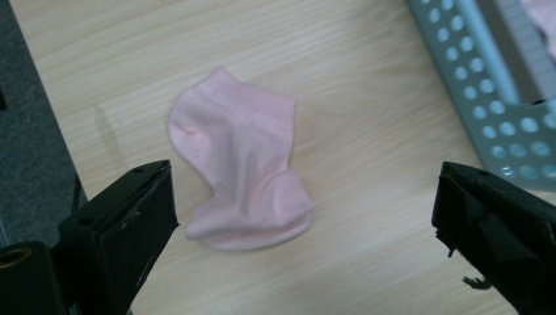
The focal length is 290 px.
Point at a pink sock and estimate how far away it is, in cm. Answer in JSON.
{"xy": [243, 163], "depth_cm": 21.3}
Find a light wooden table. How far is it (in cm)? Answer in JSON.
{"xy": [366, 64], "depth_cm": 22.0}
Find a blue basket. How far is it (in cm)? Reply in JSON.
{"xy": [489, 99], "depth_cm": 18.3}
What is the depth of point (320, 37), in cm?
22.1
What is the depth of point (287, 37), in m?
0.220
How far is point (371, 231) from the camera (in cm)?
21.3
